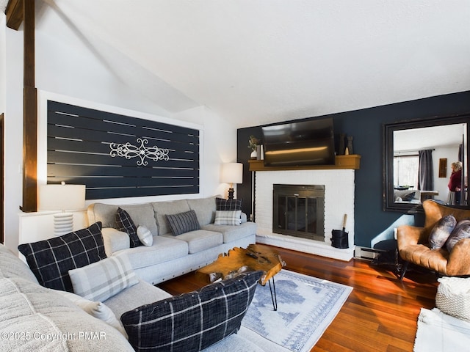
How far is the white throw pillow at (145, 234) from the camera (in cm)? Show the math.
Edges: (139, 225), (150, 246)
Real size ≈ 28.6 cm
Size in the image = √((150 - 139)² + (246 - 225)²) = 24 px
Focal length ≈ 250 px
Distance from the camera = focal length × real size / size in the image = 250 × 28.6 / 24 = 297.9 cm
